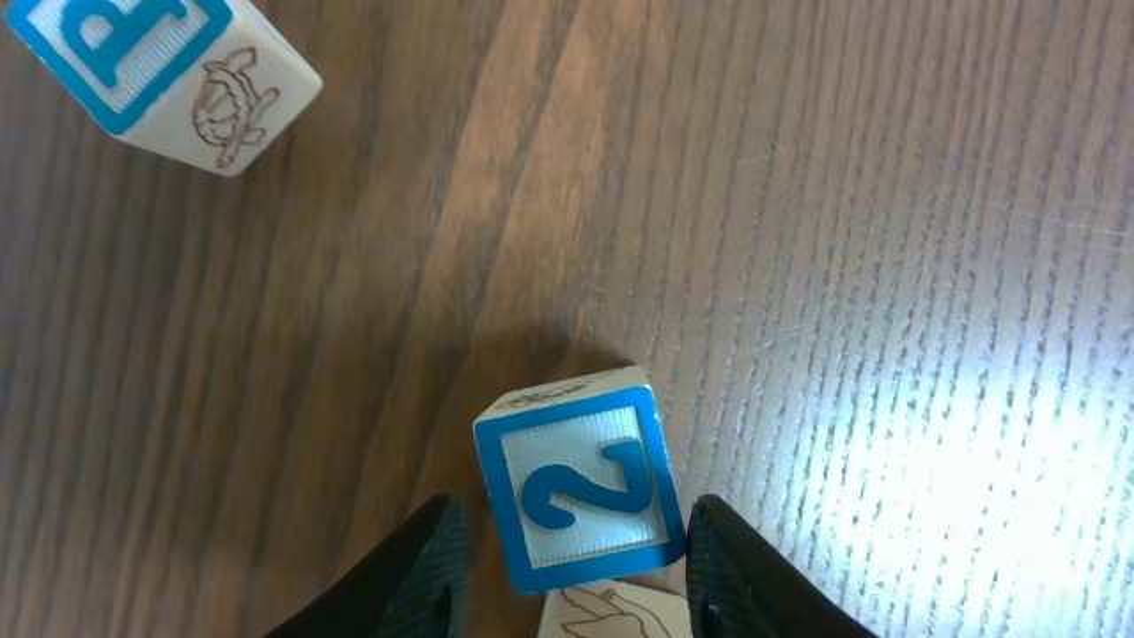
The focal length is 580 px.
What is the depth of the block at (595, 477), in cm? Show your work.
Physical size ≈ 2.9 cm
Opposite edges: (492, 500), (669, 462)
Size in pixels = sqrt((669 - 492)^2 + (500 - 462)^2) = 181 px
Depth = focal length * physical size / size in pixels = 580 * 2.9 / 181 = 9.3 cm
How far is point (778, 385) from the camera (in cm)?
11.9
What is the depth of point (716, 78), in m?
0.119
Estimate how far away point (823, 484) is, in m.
0.119
